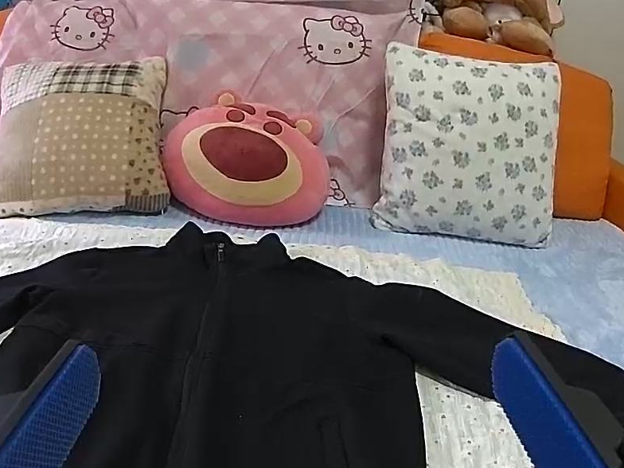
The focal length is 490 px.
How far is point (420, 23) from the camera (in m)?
1.164
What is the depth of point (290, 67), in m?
1.080
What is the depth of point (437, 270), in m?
0.833
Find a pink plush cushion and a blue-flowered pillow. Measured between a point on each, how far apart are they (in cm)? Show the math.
Pink plush cushion: at (238, 161), depth ≈ 92.1 cm
Blue-flowered pillow: at (472, 130), depth ≈ 92.5 cm
Offset across the image ≈ 46.3 cm
Depth offset = 92.5 − 92.1 = 0.4 cm
Straight-line distance = √(offset across the image² + depth offset²) = √(46.3² + 0.4²) = 46.3 cm
